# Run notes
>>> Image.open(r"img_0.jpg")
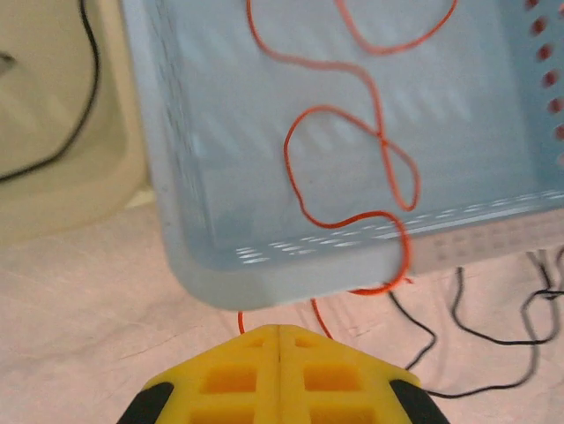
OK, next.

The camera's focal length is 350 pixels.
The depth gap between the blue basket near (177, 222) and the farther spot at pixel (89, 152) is 74 millimeters.
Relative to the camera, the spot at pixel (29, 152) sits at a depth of 159 millimeters.
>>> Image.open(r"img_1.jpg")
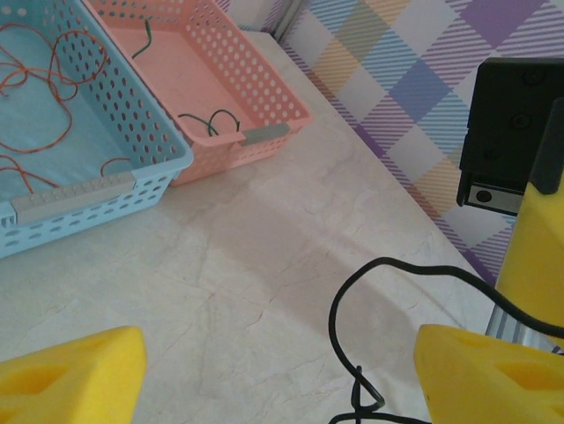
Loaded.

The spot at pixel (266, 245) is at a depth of 407 millimeters.
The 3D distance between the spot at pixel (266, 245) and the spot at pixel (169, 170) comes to 162 millimeters.
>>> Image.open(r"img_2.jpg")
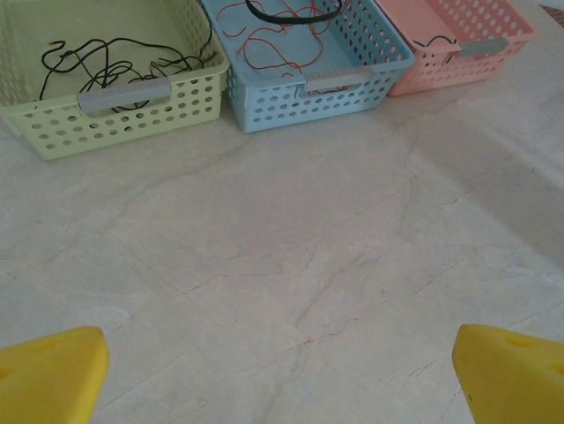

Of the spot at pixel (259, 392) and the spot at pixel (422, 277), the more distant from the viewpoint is the spot at pixel (422, 277).
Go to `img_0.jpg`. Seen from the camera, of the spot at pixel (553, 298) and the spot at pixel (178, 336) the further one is the spot at pixel (553, 298).
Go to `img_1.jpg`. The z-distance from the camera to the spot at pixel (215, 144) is 330 millimeters.
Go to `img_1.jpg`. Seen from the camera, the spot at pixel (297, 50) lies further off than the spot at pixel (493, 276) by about 123 millimeters.
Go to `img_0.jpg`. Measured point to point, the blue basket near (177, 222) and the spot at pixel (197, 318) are 94 millimeters apart.
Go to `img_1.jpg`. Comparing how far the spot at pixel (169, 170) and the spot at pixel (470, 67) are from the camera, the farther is the spot at pixel (470, 67).
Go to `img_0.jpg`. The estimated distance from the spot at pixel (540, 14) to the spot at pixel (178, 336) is 252 millimeters.
